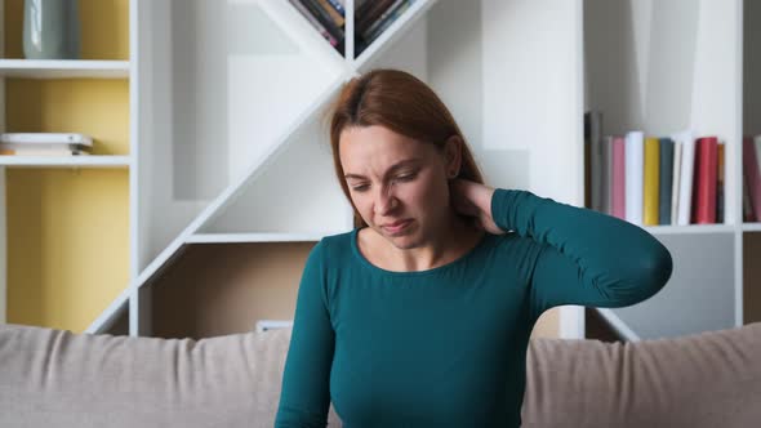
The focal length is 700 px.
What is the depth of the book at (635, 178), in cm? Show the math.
Edges: (634, 131), (634, 224)
Physical size ≈ 24.2 cm
Size in pixels = 224 - 131 = 93 px
Depth = focal length × physical size / size in pixels = 700 × 24.2 / 93 = 182.2 cm
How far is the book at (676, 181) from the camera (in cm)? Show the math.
Edges: (678, 138), (675, 225)
Physical size ≈ 22.5 cm
Size in pixels = √((678 - 675)² + (225 - 138)²) = 87 px
Depth = focal length × physical size / size in pixels = 700 × 22.5 / 87 = 181.0 cm
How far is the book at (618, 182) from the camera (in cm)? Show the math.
Edges: (618, 137), (618, 217)
Physical size ≈ 21.2 cm
Size in pixels = 217 - 137 = 80 px
Depth = focal length × physical size / size in pixels = 700 × 21.2 / 80 = 185.5 cm
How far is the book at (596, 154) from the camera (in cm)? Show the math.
Edges: (595, 110), (597, 210)
Physical size ≈ 26.7 cm
Size in pixels = √((597 - 595)² + (210 - 110)²) = 100 px
Depth = focal length × physical size / size in pixels = 700 × 26.7 / 100 = 186.9 cm
